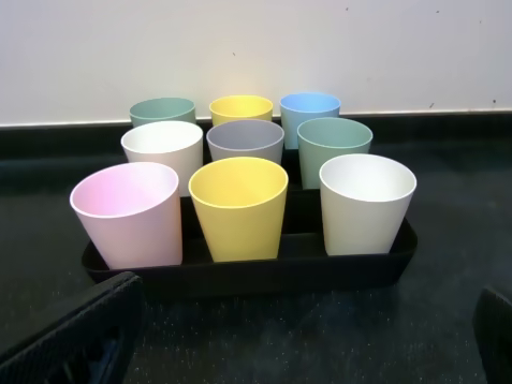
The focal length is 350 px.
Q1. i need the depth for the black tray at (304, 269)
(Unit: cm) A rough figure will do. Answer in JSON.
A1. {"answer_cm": 28}

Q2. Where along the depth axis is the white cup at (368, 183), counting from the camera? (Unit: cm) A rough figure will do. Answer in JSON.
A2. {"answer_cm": 29}

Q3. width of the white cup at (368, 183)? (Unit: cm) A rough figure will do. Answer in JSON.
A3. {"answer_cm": 6}

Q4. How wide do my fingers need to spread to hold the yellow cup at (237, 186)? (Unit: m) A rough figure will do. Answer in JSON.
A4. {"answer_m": 0.06}

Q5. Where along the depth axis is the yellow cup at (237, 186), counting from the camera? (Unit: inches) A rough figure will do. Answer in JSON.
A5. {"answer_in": 12}

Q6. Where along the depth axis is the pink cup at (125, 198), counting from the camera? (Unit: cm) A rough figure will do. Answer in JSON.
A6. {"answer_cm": 28}

